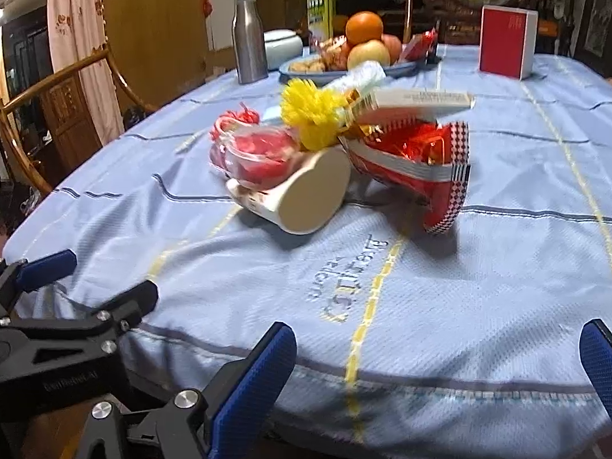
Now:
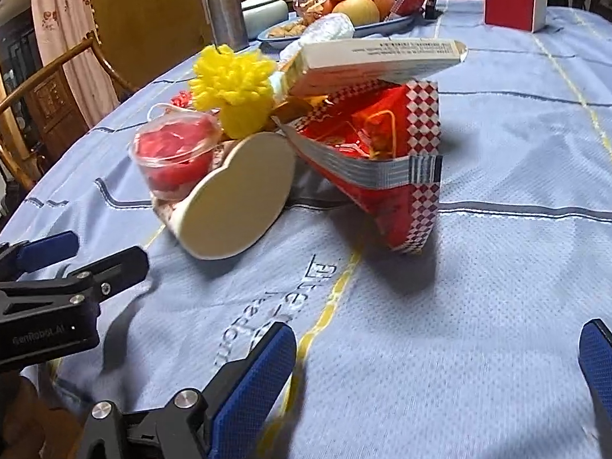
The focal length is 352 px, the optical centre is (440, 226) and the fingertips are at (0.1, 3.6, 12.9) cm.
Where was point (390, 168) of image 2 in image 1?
[441, 171]
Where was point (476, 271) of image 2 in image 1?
[484, 246]
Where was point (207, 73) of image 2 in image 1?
[298, 99]
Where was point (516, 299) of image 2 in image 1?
[510, 262]
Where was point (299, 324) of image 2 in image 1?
[369, 272]
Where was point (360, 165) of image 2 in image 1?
[424, 168]
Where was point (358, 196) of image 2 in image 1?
[418, 187]
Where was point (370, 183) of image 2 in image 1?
[429, 179]
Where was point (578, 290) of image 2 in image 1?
[552, 258]
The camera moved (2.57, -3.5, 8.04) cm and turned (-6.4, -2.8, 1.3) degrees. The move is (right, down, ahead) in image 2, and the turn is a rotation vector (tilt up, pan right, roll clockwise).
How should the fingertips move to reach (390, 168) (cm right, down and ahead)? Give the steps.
Same point in image 1: (441, 171)
Lens distortion: small
With the camera's turn undone = (441, 171) rotated by (6.4, 2.8, -1.3) degrees = (457, 130)
Parallax in x = 457 − 390 = 67 px
Pixels from centre = 457 − 440 = 17 px
Depth = (focal length × move right − pixels from centre × move ahead) ÷ parallax = (352 × 2.57 − 17 × 8.04) ÷ 67 = (904.64 − 136.68) ÷ 67 = 767.96 ÷ 67 = 11.5 cm
Right of the camera = (x − centre x) × depth ÷ focal length = (390 − 440) × 11.5 ÷ 352 = -1.6 cm
Down from the camera = (y − centre y) × depth ÷ focal length = (168 − 226) × 11.5 ÷ 352 = -1.9 cm
From the fingertips = (right, down, depth) − fingertips = (-1.6, -1.9, 11.5) − (0.1, 3.6, 12.9) = (-1.7, -5.5, -1.4) cm
Between the fingers? no
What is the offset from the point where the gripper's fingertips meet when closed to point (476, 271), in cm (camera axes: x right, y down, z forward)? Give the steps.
Same point in image 1: (484, 246)
Lens distortion: small
With the camera's turn undone = (484, 246) rotated by (6.4, 2.8, -1.3) degrees = (502, 205)
Parallax in y = 205 − 271 = -66 px
Pixels from centre = 205 − 226 = -21 px
Depth = (focal length × move down − pixels from centre × move ahead) ÷ parallax = (352 × (-3.5) − (-21) × 8.04) ÷ (-66) = (-1232 − (-168.84)) ÷ (-66) = -1063.16 ÷ (-66) = 16.1 cm
Right of the camera = (x − centre x) × depth ÷ focal length = (476 − 440) × 16.1 ÷ 352 = 1.6 cm
Down from the camera = (y − centre y) × depth ÷ focal length = (271 − 226) × 16.1 ÷ 352 = 2.1 cm
From the fingertips = (right, down, depth) − fingertips = (1.6, 2.1, 16.1) − (0.1, 3.6, 12.9) = (1.5, -1.5, 3.2) cm
Between the fingers? no
